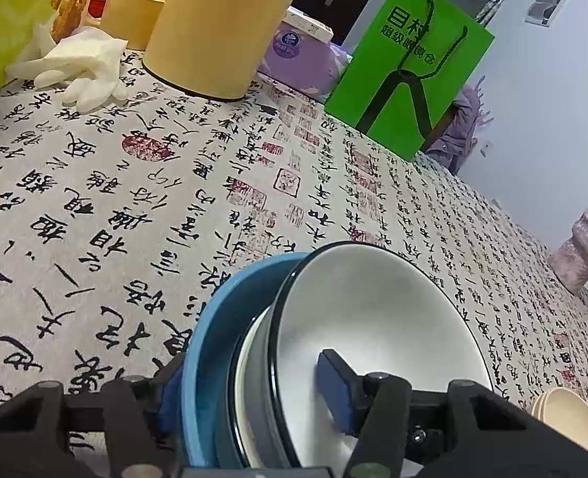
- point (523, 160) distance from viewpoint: 1654 millimetres.
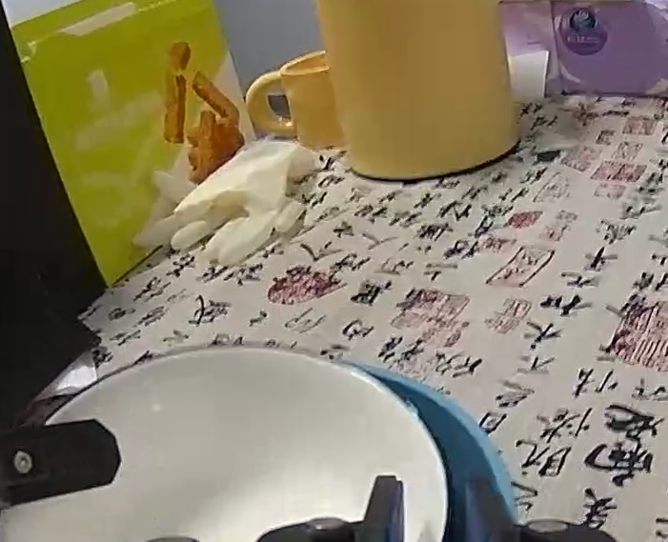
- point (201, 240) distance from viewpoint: 537 millimetres.
